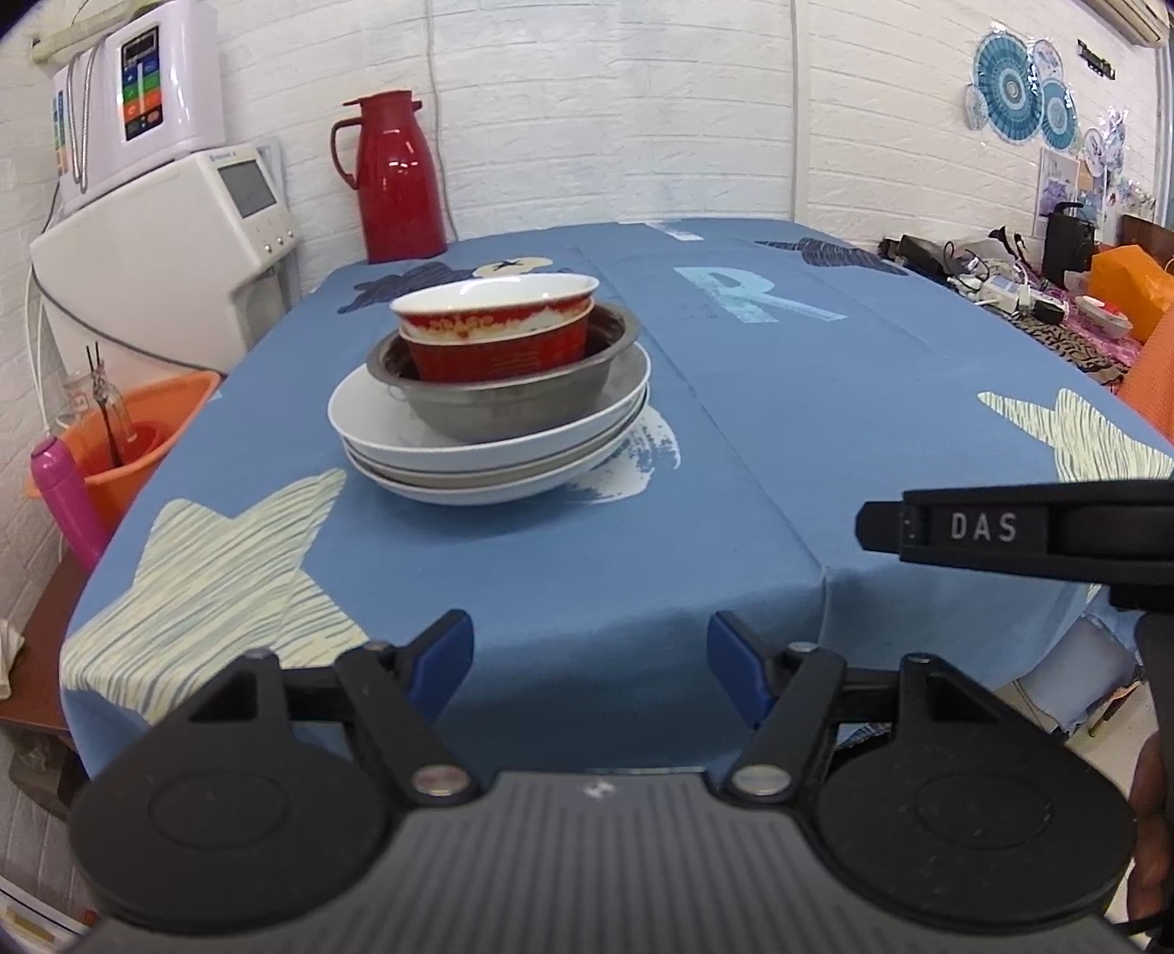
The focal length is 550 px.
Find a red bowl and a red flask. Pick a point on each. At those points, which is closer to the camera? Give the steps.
Red bowl: pixel (552, 349), depth ≈ 25.9 cm
Red flask: pixel (393, 180), depth ≈ 71.2 cm
Compare the depths: 25.9 < 71.2
Answer: red bowl
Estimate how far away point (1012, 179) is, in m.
0.973
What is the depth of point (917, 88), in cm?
82.2
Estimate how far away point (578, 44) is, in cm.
71.9
